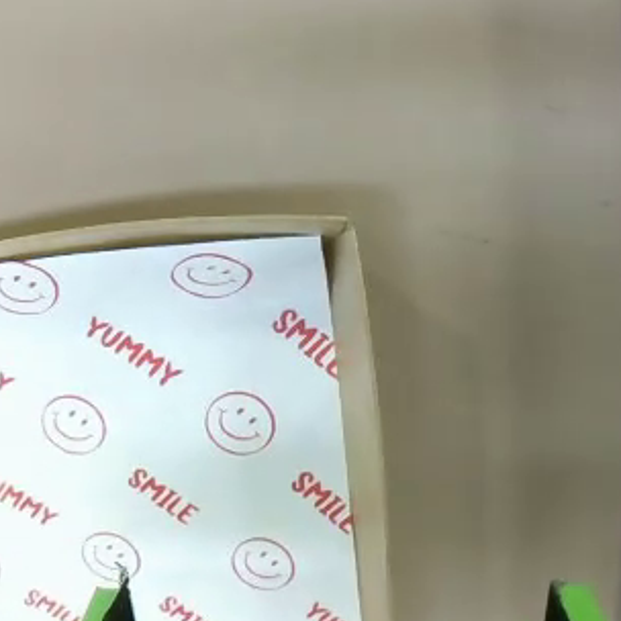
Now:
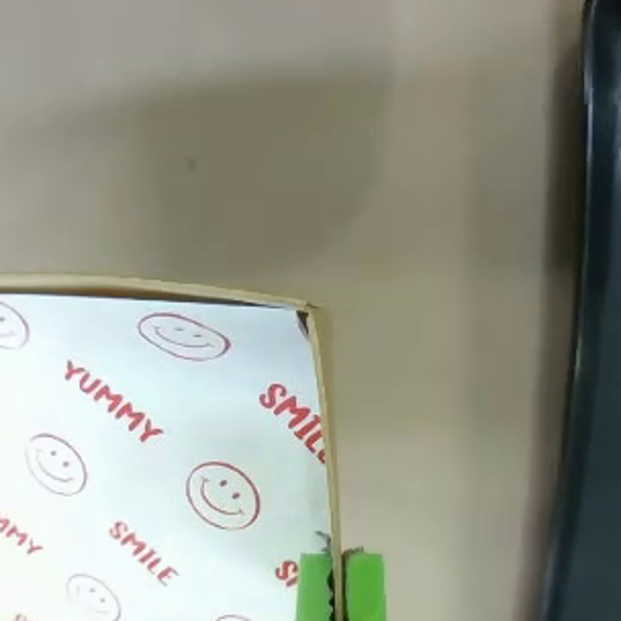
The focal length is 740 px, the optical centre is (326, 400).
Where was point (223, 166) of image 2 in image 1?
out of view
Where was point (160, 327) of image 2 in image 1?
moved
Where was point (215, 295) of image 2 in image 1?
moved
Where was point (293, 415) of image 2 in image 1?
moved
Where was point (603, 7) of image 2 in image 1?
out of view
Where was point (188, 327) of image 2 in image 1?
moved
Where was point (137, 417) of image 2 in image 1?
moved
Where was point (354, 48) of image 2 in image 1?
out of view
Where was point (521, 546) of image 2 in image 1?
out of view
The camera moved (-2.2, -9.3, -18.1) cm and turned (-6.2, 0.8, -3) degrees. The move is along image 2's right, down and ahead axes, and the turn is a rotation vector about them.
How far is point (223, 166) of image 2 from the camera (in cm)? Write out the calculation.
Same point in image 1: out of view, so can't triangulate
Depth ≈ 28.0 cm
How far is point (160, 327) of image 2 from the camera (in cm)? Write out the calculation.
Same point in image 1: it moved, so can't triangulate
Depth ≈ 13.4 cm
